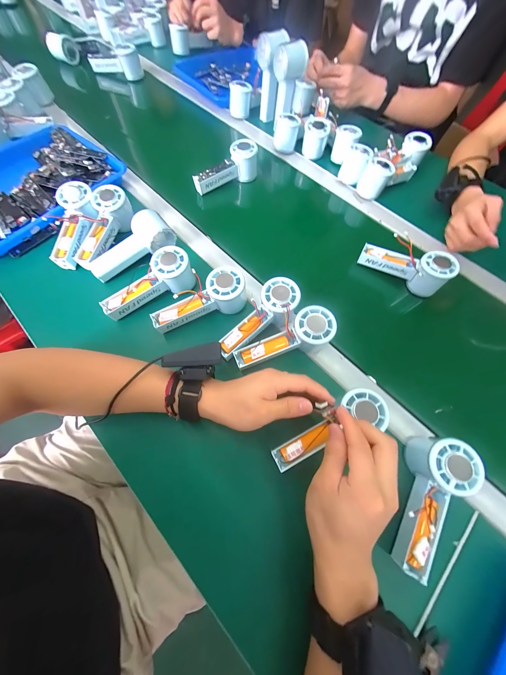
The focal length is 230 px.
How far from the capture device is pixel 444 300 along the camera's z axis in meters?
0.544

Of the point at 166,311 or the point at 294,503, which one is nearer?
the point at 294,503

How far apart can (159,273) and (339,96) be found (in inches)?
28.86

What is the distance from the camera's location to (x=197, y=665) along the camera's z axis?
2.093 ft

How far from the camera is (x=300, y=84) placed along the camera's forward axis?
24.99 inches

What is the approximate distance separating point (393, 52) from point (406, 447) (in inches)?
46.58

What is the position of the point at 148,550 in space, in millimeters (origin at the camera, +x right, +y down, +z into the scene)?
(-168, 341, 376)

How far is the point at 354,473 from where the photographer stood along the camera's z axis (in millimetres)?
211

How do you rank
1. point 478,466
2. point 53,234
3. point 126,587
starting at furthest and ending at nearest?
point 53,234
point 126,587
point 478,466

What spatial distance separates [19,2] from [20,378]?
1.768m

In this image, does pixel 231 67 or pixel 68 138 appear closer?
pixel 68 138

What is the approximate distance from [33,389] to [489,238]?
0.704m

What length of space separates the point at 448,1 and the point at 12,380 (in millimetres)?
1215

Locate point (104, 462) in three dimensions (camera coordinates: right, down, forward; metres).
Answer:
(-0.280, 0.236, 0.441)

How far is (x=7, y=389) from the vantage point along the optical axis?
24.4 centimetres

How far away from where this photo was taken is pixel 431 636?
0.245 meters

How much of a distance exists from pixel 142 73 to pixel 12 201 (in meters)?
0.619

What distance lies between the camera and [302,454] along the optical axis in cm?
28.6

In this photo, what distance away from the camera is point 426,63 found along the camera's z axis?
27.97 inches

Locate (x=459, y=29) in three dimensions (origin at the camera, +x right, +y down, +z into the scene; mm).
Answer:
(531, -792, 603)

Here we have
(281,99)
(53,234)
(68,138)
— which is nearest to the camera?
(53,234)

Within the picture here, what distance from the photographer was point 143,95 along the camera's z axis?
79.9cm

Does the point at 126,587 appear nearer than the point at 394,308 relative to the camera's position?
Yes
